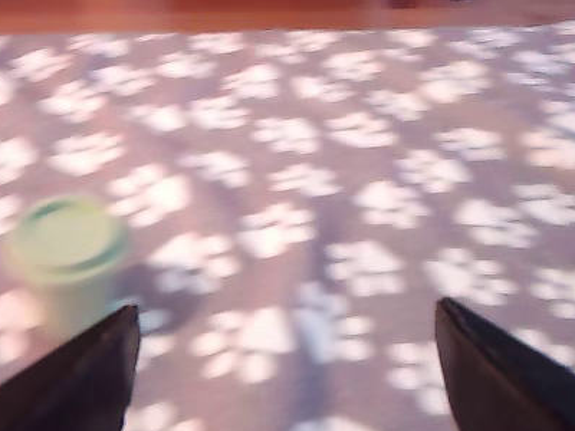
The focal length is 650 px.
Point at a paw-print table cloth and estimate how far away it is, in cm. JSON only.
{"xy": [309, 183], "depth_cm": 30.7}
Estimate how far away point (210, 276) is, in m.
0.251
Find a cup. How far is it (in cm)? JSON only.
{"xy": [68, 244], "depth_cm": 20.1}
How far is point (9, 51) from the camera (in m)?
0.382
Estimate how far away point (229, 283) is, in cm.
24.8
